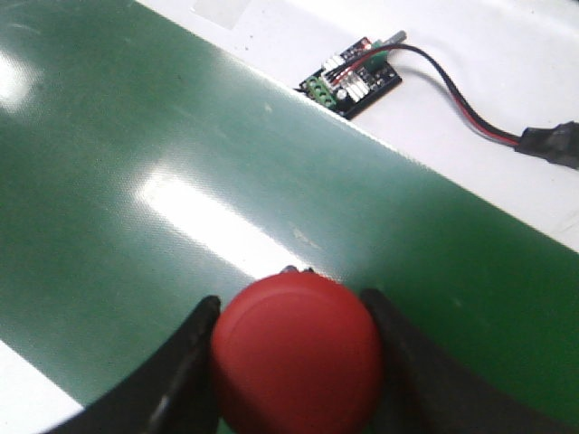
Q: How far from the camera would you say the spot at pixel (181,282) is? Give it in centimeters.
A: 17.5
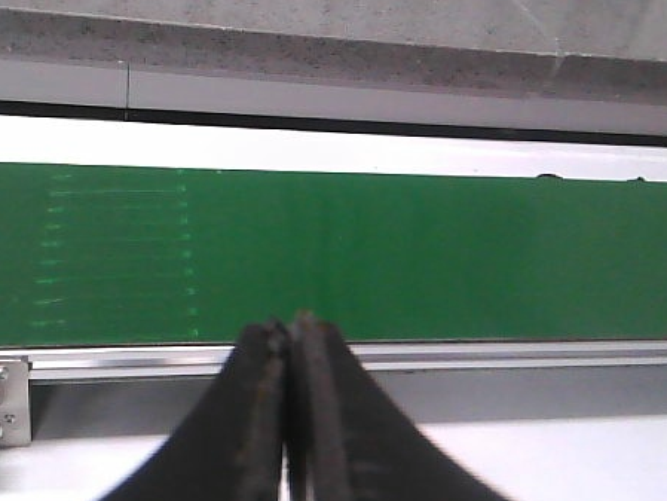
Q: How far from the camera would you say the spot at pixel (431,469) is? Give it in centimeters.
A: 7.8
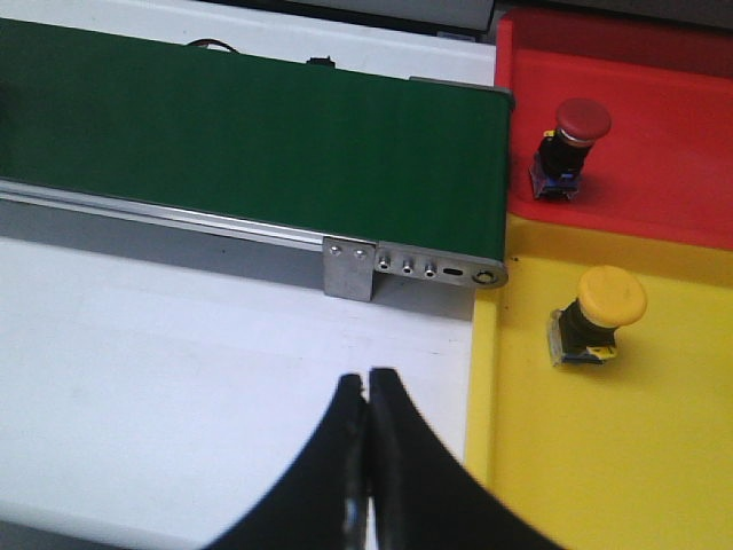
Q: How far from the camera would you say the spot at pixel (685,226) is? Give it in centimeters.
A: 44.0
